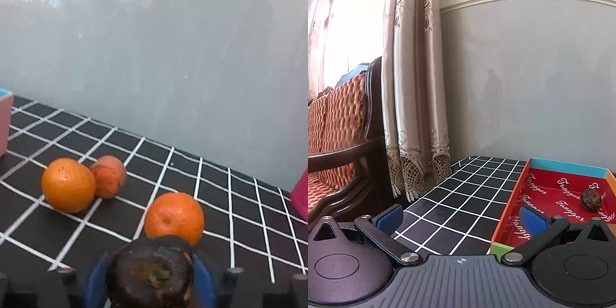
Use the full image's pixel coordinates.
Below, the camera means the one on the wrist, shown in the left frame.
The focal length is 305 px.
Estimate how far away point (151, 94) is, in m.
0.402
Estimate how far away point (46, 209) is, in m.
0.217
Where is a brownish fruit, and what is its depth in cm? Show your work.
Location: (109, 176)
Opposite edges: (104, 155), (114, 197)
Span in pixels = √((114 - 104)² + (197 - 155)²) = 43 px
Actual span ≈ 3.5 cm
Depth = focal length × actual span / span in pixels = 305 × 3.5 / 43 = 24.8 cm
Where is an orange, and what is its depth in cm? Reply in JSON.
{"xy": [68, 186], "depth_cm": 20.2}
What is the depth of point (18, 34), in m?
0.390
